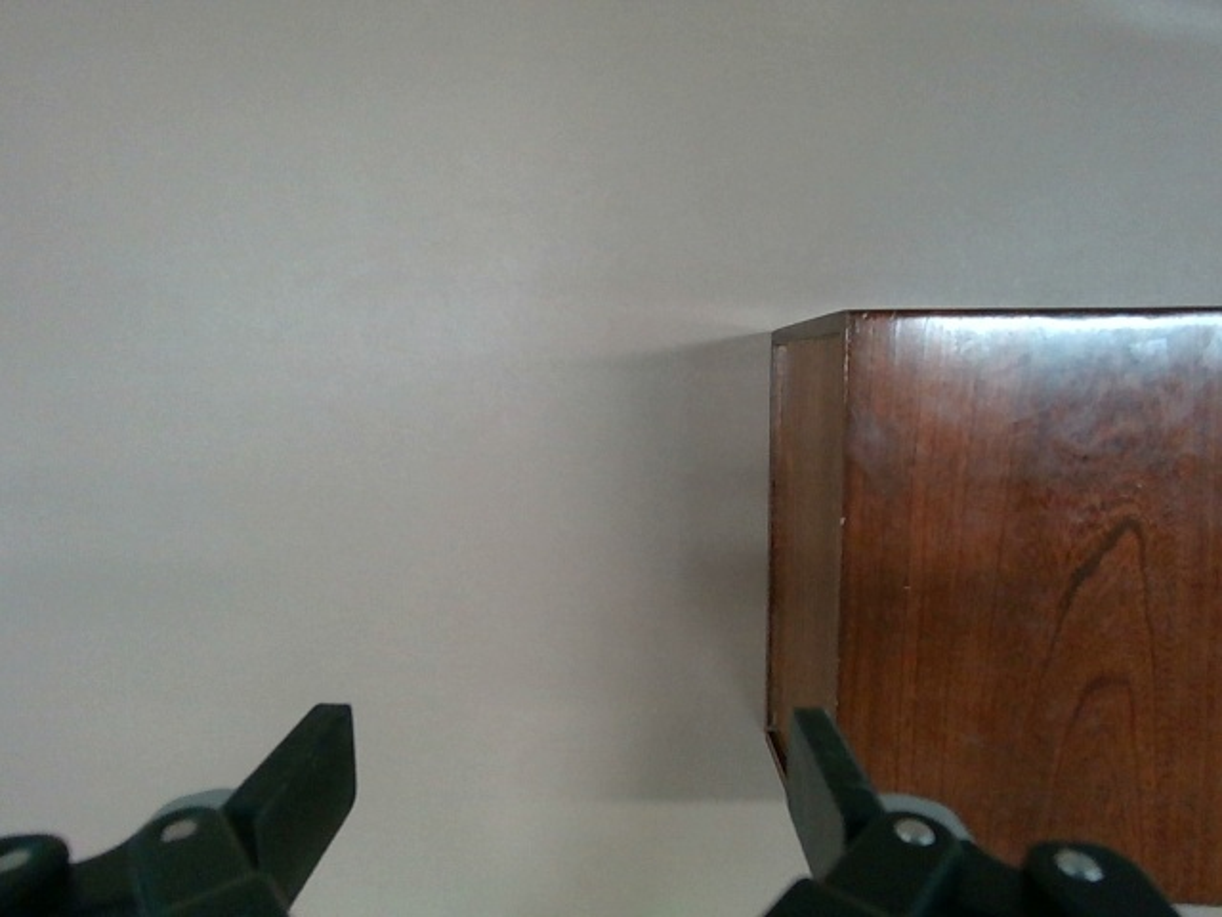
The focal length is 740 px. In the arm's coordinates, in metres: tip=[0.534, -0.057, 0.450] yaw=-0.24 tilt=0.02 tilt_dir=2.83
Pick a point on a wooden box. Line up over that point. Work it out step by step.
Wooden box: pixel (995, 591)
Going straight down, the gripper lands at: (618, 494)
Error right in the image: about 0.213 m
Error up in the image: about -0.031 m
Image right, in the arm's axes = (cos(yaw), sin(yaw)) = (cos(-0.24), sin(-0.24)) = (0.971, -0.238)
Image up, in the arm's axes = (-sin(yaw), cos(yaw)) = (0.238, 0.971)
Move = error right * image right + error up * image up = 0.213 * (0.971, -0.238) + (-0.031) * (0.238, 0.971) = (0.199, -0.081) m
Goal = tip + move = (0.534, -0.057) + (0.199, -0.081) = (0.733, -0.138) m
Distance to move = sqrt(0.199^2 + (-0.081)^2) = 0.215 m
Lined up before moving (within 0.02 m)? 0.215 >= 0.02, so no
